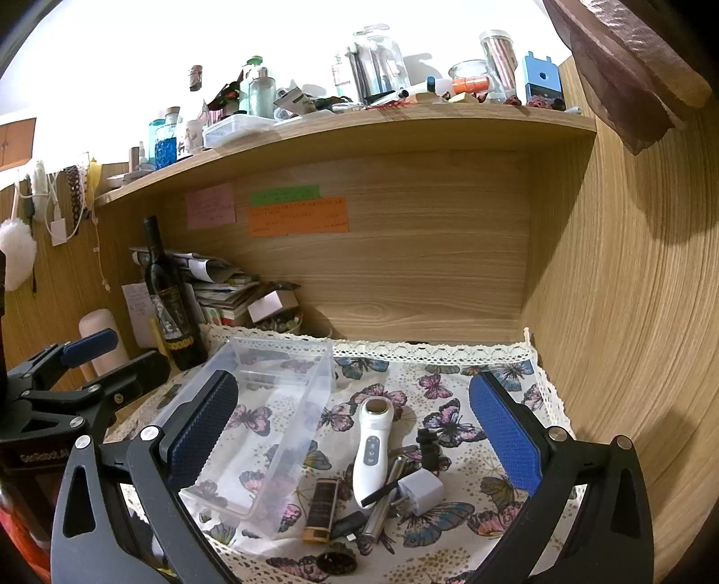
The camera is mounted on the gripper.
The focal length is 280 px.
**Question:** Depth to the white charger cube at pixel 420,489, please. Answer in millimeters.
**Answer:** 192 millimeters

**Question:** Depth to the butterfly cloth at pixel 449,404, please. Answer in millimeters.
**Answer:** 331 millimeters

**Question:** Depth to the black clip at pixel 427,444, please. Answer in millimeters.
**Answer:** 273 millimeters

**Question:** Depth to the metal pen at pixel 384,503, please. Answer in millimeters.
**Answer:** 198 millimeters

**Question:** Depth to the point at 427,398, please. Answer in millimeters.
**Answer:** 350 millimeters

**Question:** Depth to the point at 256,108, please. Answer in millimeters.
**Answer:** 318 millimeters

